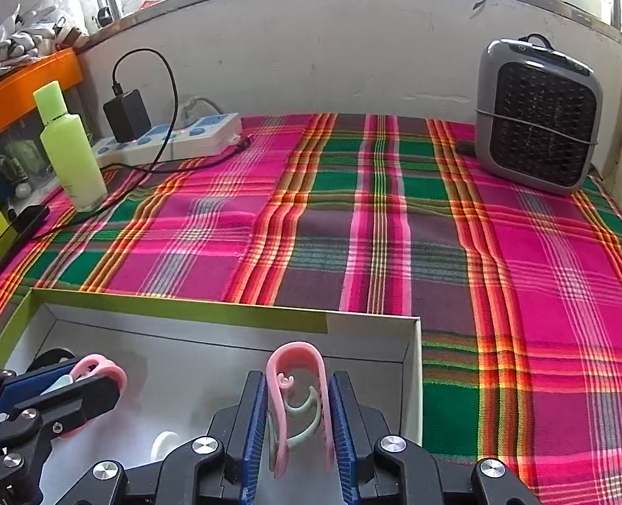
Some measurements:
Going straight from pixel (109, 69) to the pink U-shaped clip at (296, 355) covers 63.0 cm.
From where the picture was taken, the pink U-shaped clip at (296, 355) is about 11.7 cm away.
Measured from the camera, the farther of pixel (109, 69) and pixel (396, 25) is pixel (109, 69).
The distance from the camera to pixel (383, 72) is 42.5 cm.
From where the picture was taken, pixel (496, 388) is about 12.9 cm away.
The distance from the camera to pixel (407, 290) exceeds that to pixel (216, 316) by 3.7 cm.
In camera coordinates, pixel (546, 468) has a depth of 9.5 cm.
